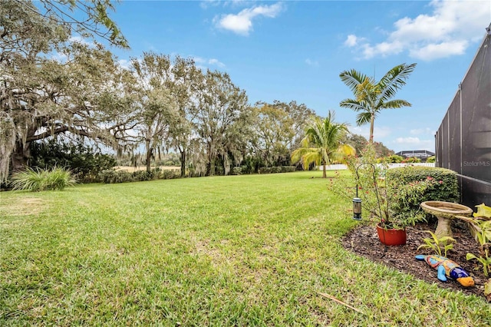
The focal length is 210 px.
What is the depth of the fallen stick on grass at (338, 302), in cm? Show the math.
Endpoints: (317, 292), (365, 314)
True size ≈ 39.8 cm
Size in the image = √((365 - 317)² + (314 - 292)²) = 53 px
Distance from the camera = focal length · true size / size in the image = 210 · 39.8 / 53 = 157.7 cm
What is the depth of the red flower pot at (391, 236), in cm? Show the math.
Endpoints: (377, 233), (406, 239)
True size ≈ 35.4 cm
Size in the image = √((406 - 377)² + (239 - 233)²) = 30 px
Distance from the camera = focal length · true size / size in the image = 210 · 35.4 / 30 = 247.8 cm
